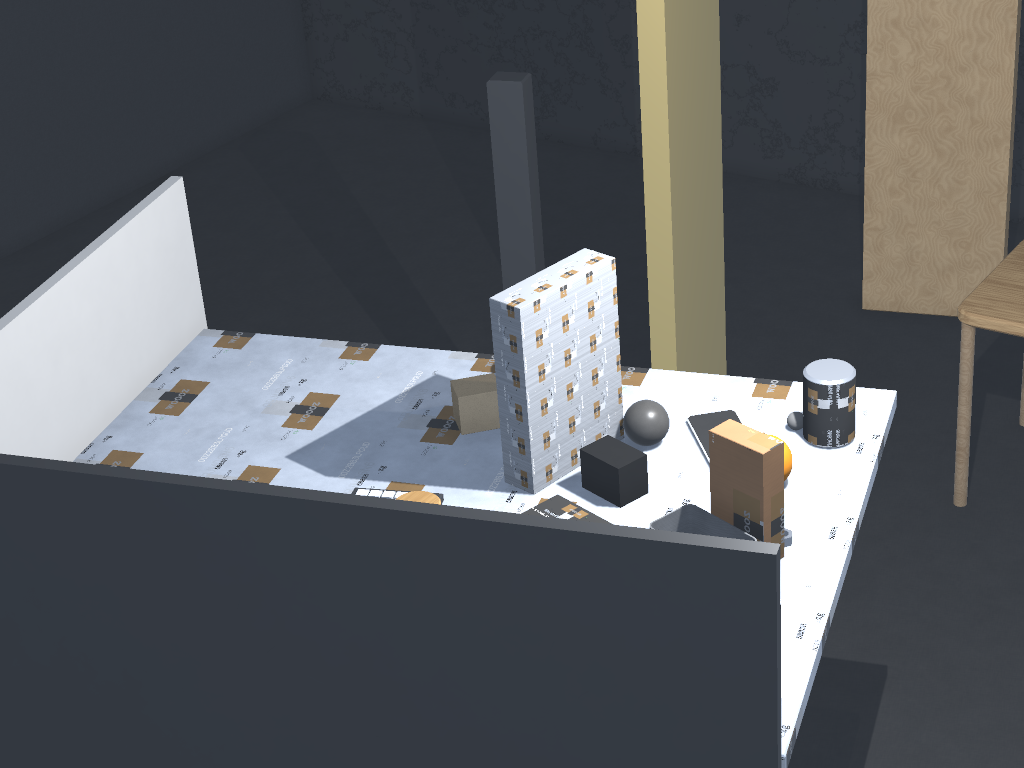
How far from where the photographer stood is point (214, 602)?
2.182m

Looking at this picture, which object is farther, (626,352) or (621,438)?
(626,352)

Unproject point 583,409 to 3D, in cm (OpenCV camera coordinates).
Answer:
(10.1, 3.6, 269.5)

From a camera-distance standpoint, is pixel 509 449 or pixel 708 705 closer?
pixel 708 705

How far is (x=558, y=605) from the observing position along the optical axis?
2027mm

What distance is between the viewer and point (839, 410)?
8.818 feet

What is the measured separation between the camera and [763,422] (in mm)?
2800

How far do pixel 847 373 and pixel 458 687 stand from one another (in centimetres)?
84.6

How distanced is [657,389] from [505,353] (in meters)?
0.399

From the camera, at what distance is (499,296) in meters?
2.567

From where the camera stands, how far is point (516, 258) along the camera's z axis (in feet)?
12.648

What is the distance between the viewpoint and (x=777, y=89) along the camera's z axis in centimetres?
552.6

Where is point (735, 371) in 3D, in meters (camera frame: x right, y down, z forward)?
(0.543, -0.030, 4.648)

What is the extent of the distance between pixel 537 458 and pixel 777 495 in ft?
1.225

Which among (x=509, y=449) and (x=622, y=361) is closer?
(x=509, y=449)

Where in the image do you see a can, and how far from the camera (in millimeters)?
[829,403], 2682 millimeters

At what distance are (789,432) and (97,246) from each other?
1063mm

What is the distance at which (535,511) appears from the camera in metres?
2.497
